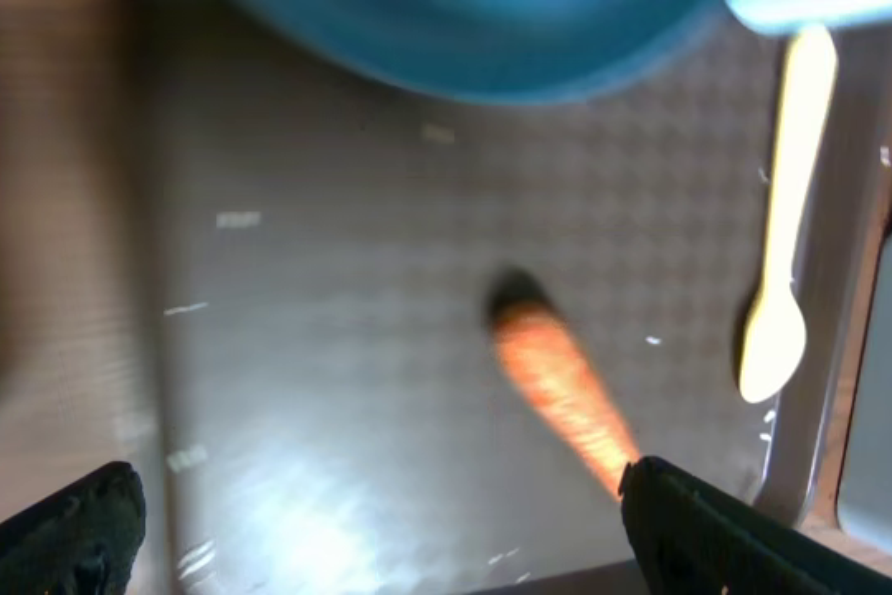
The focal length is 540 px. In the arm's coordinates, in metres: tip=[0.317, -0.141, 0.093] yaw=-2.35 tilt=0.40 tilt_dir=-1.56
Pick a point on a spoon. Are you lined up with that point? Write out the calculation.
Spoon: pixel (773, 344)
Spot straight below the gripper: (295, 345)
Gap right in the image ~ 0.218 m
Gap up in the image ~ -0.012 m
Image right, in the arm's axes = (cos(yaw), sin(yaw)) = (cos(-2.35), sin(-2.35)) = (-0.703, -0.711)
Image up, in the arm's axes = (-sin(yaw), cos(yaw)) = (0.711, -0.703)
Move = gap right * image right + gap up * image up = 0.218 * (-0.703, -0.711) + (-0.012) * (0.711, -0.703) = (-0.162, -0.147) m
Target = tip + move = (0.317, -0.141) + (-0.162, -0.147) = (0.155, -0.288) m
Distance to move = sqrt((-0.162)**2 + (-0.147)**2) = 0.219 m
Lined up (within 0.02 m)? 0.219 >= 0.02, so no
